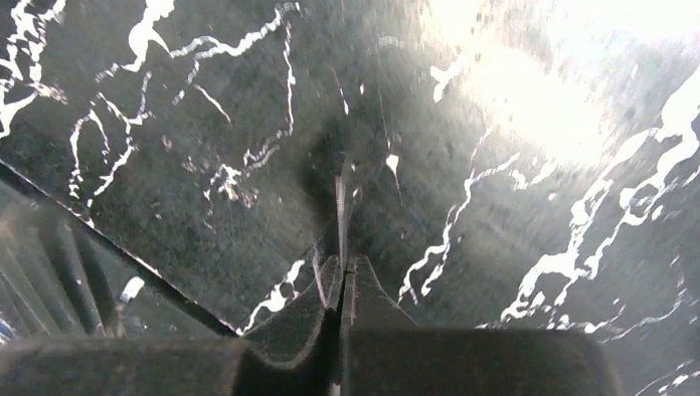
[request] Is pixel (x=181, y=210) less than 0.07 metres from the camera? (yes/no)
[reply] No.
[request] Which object, pixel (x=31, y=193) or pixel (x=376, y=4), has more distance to the camera? Reply in plain English.
[reply] It's pixel (x=31, y=193).
[request] How much is the distance from pixel (x=376, y=4) to pixel (x=181, y=210)? Reply in plain English.
[reply] About 0.105 metres.
